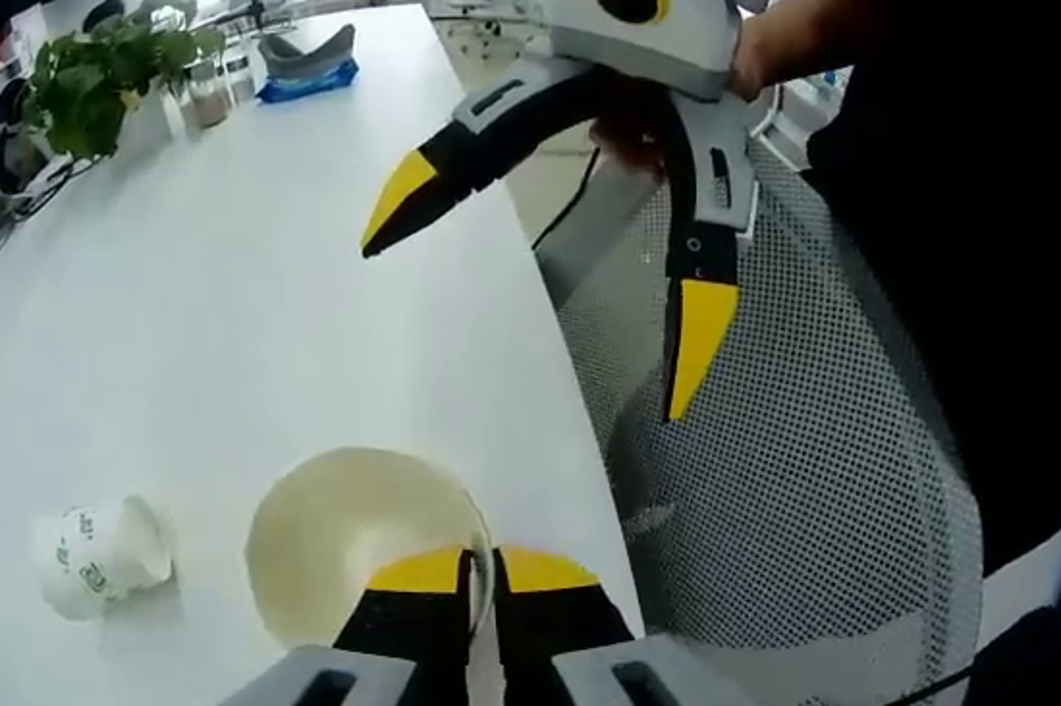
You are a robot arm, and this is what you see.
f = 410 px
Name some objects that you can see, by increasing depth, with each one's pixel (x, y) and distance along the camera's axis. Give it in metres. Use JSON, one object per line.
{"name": "white paper cup", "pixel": [323, 531], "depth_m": 0.113}
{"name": "glass jar", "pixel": [209, 93], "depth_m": 0.469}
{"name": "gray curved object", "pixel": [284, 60], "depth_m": 0.488}
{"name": "blue plastic packet", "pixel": [344, 74], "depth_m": 0.546}

